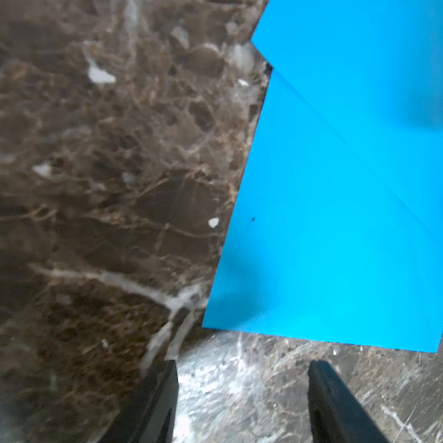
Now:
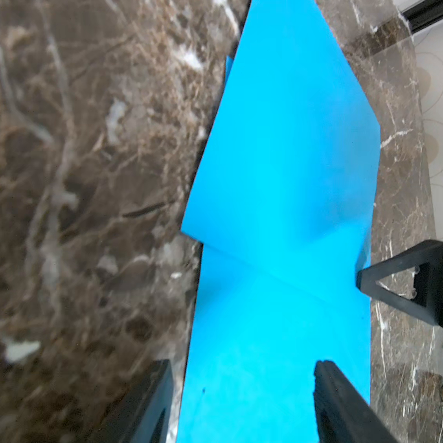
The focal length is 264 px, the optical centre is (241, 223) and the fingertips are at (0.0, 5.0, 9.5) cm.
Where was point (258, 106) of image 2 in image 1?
out of view
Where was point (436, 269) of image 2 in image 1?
out of view
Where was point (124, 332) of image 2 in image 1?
[187, 111]
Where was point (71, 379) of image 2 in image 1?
[137, 126]
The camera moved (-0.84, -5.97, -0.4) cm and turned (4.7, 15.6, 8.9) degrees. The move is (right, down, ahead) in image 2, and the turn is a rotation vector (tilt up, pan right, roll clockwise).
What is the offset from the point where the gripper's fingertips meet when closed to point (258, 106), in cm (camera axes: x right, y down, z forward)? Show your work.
Match in image 1: out of view, so can't triangulate
Depth by eye: about 14.8 cm
Right of the camera: about 0.9 cm
Down from the camera: about -6.2 cm
From the fingertips = (right, down, depth) - fingertips = (0.9, -6.2, 14.8) - (0.0, 5.0, 9.5) = (0.9, -11.2, 5.3) cm
Is that point where the fingertips would close? no
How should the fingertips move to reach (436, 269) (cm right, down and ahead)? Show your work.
Match in image 1: out of view, so can't triangulate
Depth by eye: about 20.3 cm
Right of the camera: about 15.1 cm
Down from the camera: about 3.3 cm
From the fingertips = (right, down, depth) - fingertips = (15.1, 3.3, 20.3) - (0.0, 5.0, 9.5) = (15.1, -1.7, 10.8) cm
Is that point where the fingertips would close? no
